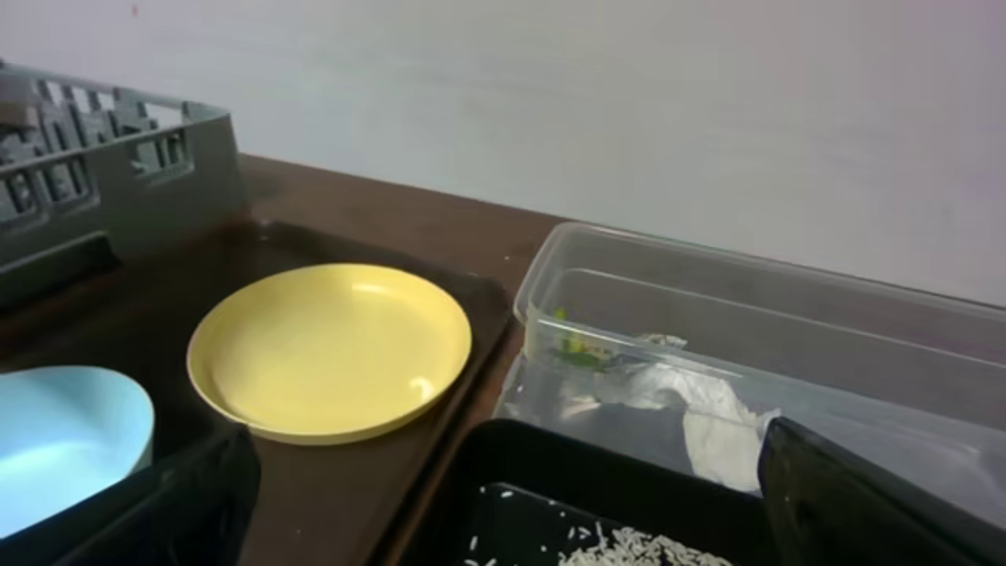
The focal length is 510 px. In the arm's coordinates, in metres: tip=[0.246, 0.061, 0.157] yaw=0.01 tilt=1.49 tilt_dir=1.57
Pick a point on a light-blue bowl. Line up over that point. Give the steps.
Light-blue bowl: pixel (74, 407)
Going straight down, the gripper lands: below the picture
Gap right in the picture ≈ -0.226 m
Gap up in the picture ≈ 0.141 m
Picture right, in the arm's axes = (cos(yaw), sin(yaw)) = (cos(0.01), sin(0.01)) = (1.000, 0.010)
Picture up, in the arm's axes = (-sin(yaw), cos(yaw)) = (-0.010, 1.000)
Move = gap right × picture right + gap up × picture up = -0.226 × (1.000, 0.010) + 0.141 × (-0.010, 1.000) = (-0.227, 0.139) m
New position = tip + move = (0.246, 0.061) + (-0.227, 0.139) = (0.019, 0.200) m
Distance to move = √((-0.227)² + 0.139²) = 0.266 m
Already lined up (within 0.02 m)? 0.266 ≥ 0.02, so no
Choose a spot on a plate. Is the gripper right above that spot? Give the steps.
Plate: pixel (330, 351)
Going straight down, the gripper lands: below the picture
Gap right in the picture ≈ -0.110 m
Gap up in the picture ≈ 0.226 m
Picture right, in the arm's axes = (cos(yaw), sin(yaw)) = (cos(0.01), sin(0.01)) = (1.000, 0.010)
Picture up, in the arm's axes = (-sin(yaw), cos(yaw)) = (-0.010, 1.000)
Move = gap right × picture right + gap up × picture up = -0.110 × (1.000, 0.010) + 0.226 × (-0.010, 1.000) = (-0.112, 0.225) m
New position = tip + move = (0.246, 0.061) + (-0.112, 0.225) = (0.134, 0.286) m
Distance to move = √((-0.112)² + 0.225²) = 0.251 m
Lined up (within 0.02 m)? 0.251 ≥ 0.02, so no
